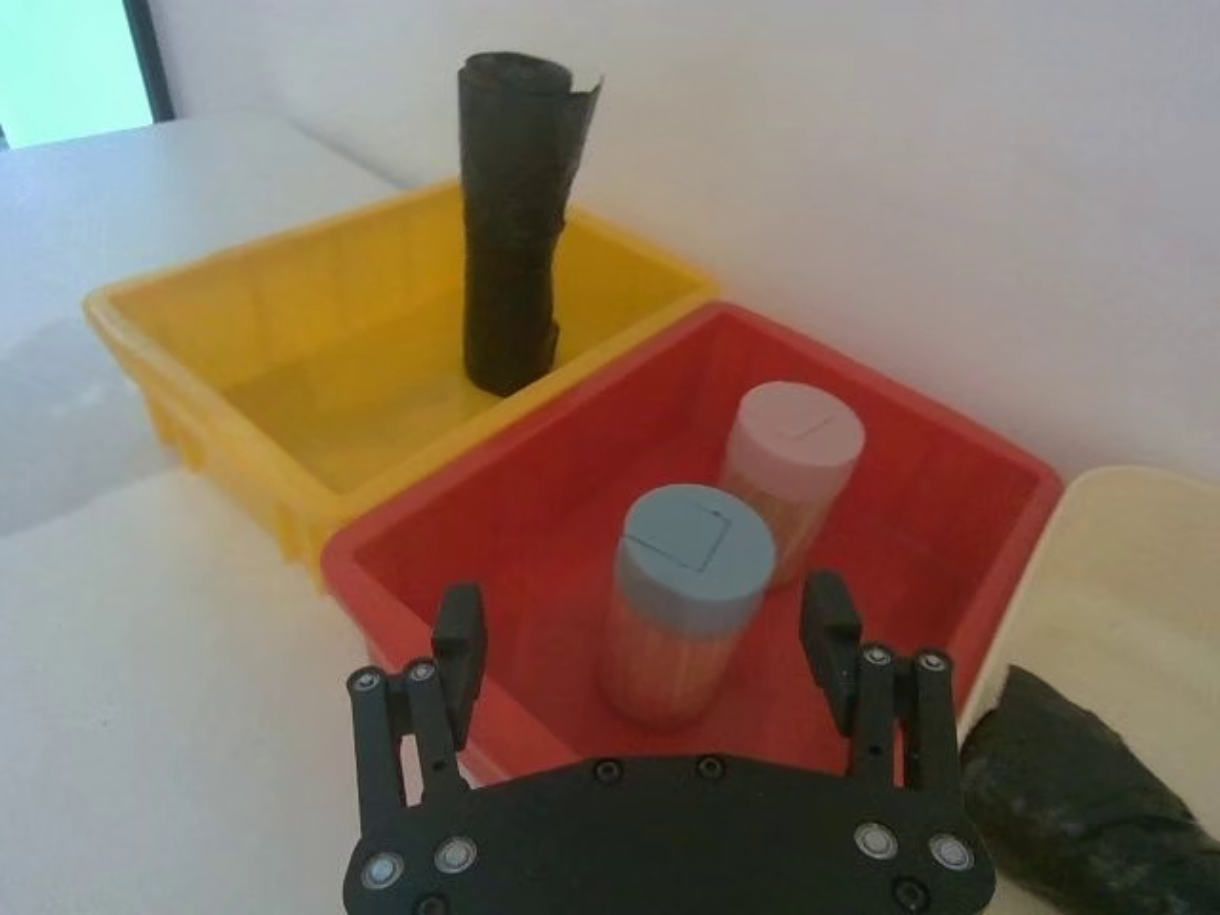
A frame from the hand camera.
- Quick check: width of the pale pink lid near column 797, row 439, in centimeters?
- The width of the pale pink lid near column 797, row 439 is 4.6cm.
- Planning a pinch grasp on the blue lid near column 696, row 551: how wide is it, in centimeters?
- A gripper closing on the blue lid near column 696, row 551 needs an opening of about 4.6cm.
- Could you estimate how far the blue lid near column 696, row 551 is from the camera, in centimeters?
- The camera sees the blue lid near column 696, row 551 at a depth of 23.0cm.
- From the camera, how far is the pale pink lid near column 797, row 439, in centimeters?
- Along the camera's viewing axis, the pale pink lid near column 797, row 439 is 28.0cm out.
